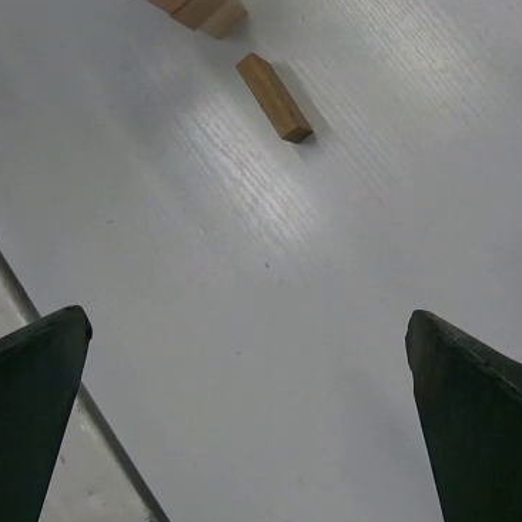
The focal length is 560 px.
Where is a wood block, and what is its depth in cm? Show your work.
Pixel: (256, 69)
Opposite edges: (247, 56), (300, 140)
Apparent size = sqrt((300 - 247)**2 + (140 - 56)**2) = 99 px
Real size ~ 6.4 cm
Depth = focal length * real size / apparent size = 560 * 6.4 / 99 = 36.2 cm
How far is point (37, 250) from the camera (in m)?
0.48
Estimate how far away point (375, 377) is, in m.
0.37
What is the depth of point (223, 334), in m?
0.41
